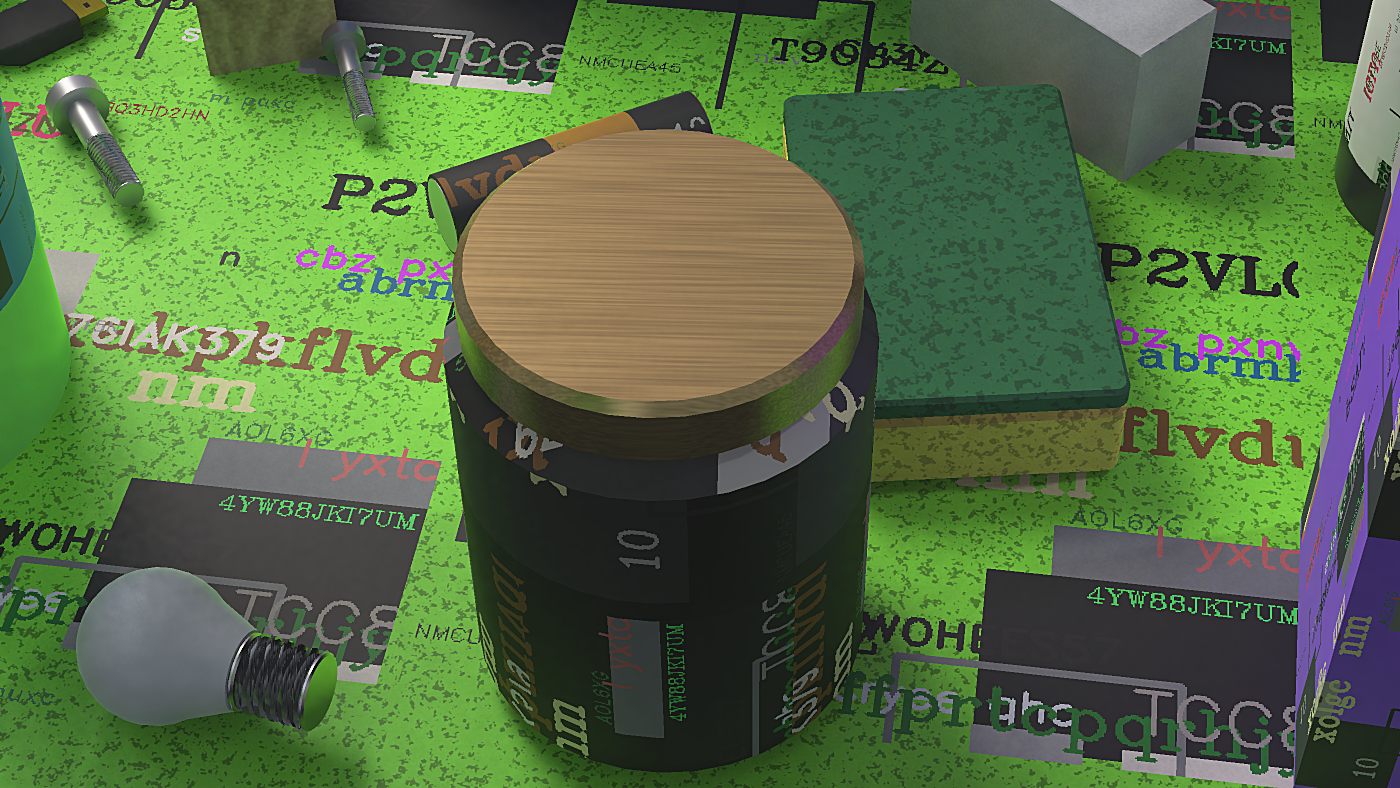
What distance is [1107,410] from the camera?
0.53 metres

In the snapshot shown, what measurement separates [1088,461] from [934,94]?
107 millimetres

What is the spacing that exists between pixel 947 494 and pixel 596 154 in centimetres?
13.2

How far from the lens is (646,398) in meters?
0.41

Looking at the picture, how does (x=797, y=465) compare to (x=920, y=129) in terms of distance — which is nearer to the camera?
(x=797, y=465)

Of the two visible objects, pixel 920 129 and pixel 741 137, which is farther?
pixel 741 137

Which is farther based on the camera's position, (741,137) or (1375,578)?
(741,137)

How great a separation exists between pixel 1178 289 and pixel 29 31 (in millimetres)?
310

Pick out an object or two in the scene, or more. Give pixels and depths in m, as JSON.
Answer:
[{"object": "sponge", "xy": [973, 278], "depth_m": 0.549}, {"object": "bulb", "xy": [193, 656], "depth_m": 0.482}]

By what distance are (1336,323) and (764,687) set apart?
190 millimetres

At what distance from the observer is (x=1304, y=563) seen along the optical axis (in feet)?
1.69

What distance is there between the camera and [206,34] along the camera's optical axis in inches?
25.03

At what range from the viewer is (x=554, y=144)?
593mm

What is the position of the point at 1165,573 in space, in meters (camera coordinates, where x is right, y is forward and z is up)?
(0.101, 0.525, -0.039)

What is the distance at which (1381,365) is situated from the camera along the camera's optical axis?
0.44 m

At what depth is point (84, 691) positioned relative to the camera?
508 mm

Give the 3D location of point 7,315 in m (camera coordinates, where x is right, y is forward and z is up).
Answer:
(-0.152, 0.532, 0.017)

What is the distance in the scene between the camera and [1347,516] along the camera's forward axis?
1.502ft
